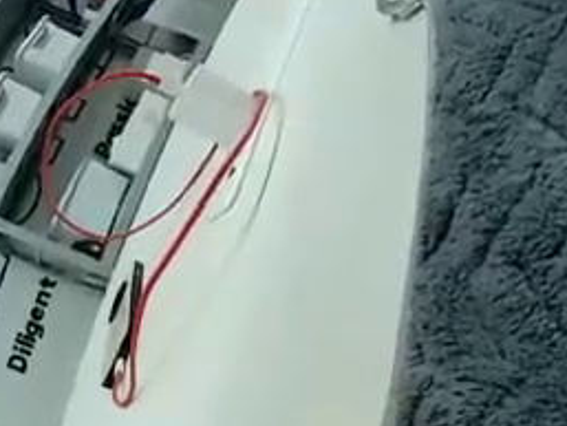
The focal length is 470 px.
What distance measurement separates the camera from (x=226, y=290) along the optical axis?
9.64 inches

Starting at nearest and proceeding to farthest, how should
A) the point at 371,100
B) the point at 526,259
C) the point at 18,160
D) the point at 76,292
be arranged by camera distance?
the point at 526,259
the point at 371,100
the point at 18,160
the point at 76,292

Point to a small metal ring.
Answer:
[398,1]

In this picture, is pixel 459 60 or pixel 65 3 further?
pixel 65 3

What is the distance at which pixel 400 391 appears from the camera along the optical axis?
100mm

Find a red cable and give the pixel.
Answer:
(199, 206)

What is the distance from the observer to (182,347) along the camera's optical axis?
0.270 m

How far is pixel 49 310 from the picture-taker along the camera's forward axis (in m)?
2.186

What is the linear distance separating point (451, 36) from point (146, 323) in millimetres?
347

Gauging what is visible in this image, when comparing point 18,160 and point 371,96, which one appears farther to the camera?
point 18,160

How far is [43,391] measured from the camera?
2045mm

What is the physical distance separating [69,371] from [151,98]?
1.524 m

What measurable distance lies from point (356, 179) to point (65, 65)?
7.137 ft

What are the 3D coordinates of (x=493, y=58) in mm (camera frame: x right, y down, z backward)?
(61, -47, -123)

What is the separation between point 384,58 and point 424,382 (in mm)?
149

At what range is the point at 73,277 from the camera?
2.289 metres

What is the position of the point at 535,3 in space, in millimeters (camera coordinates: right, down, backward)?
(74, -65, -114)

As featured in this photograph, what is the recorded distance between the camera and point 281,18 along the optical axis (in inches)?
18.39

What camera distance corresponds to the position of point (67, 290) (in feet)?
7.415
